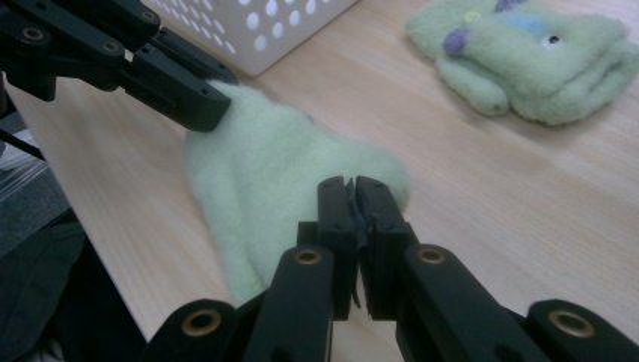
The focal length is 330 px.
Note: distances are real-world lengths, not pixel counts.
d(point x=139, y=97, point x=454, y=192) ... 15.3 centimeters
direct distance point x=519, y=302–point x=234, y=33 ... 19.9 centimeters
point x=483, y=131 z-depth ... 17.4 centimeters
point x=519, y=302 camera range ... 13.1 centimeters
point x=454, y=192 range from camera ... 16.0 centimeters
